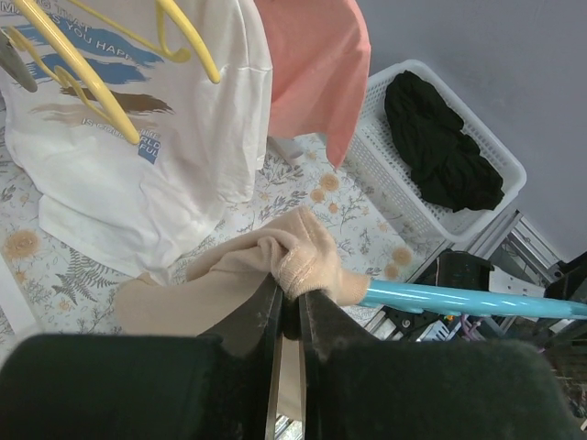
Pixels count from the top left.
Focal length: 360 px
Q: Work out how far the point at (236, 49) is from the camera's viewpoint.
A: 334 millimeters.
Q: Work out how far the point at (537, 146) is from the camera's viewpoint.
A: 692 millimeters.
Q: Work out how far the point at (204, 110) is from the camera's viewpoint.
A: 414 millimeters.
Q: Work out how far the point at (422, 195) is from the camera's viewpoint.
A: 741 millimeters.
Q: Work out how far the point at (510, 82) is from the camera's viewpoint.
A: 659 millimeters.
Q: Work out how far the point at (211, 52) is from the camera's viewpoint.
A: 342 millimeters.
